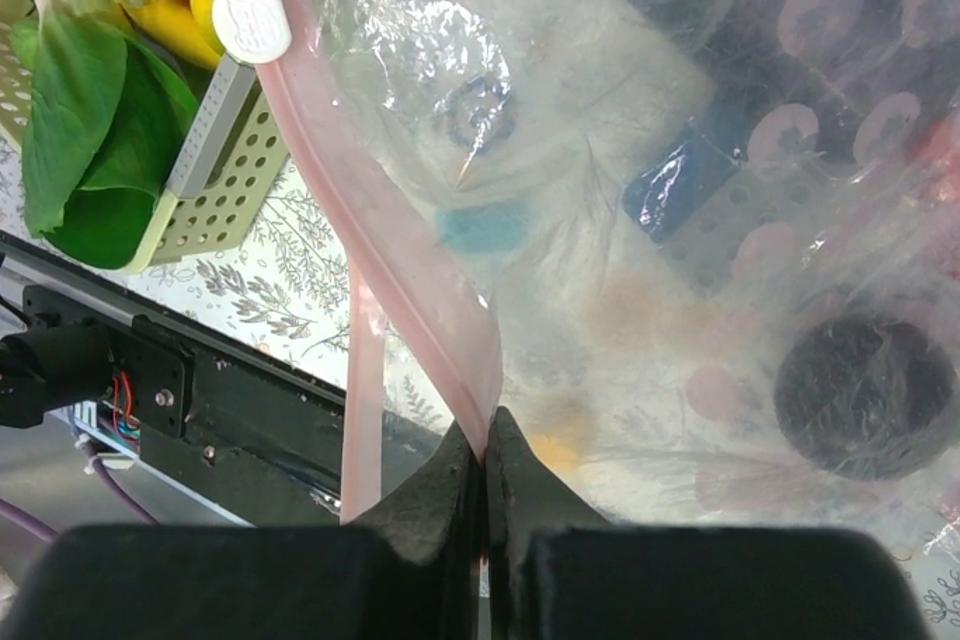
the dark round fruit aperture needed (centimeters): 7.9
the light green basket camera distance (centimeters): 36.6
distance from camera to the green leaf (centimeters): 29.9
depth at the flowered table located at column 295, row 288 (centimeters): 40.4
